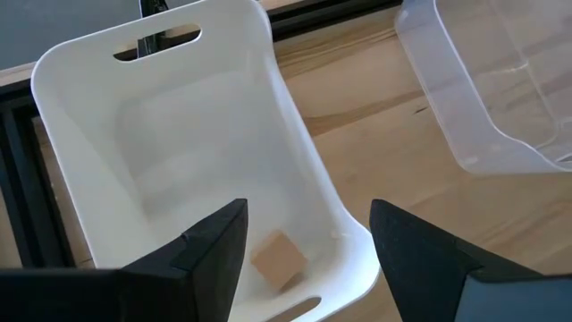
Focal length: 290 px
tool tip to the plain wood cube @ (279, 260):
5in
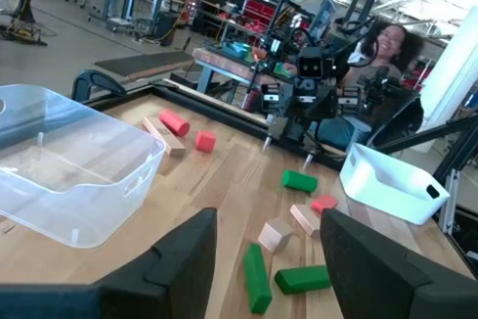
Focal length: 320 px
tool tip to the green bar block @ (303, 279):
11in
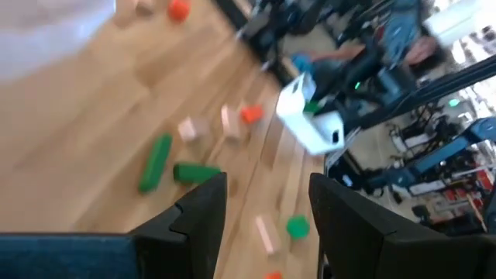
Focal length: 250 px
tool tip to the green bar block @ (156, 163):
9in
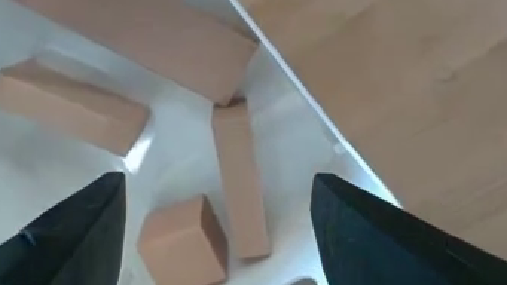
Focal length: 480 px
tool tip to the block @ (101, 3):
5in
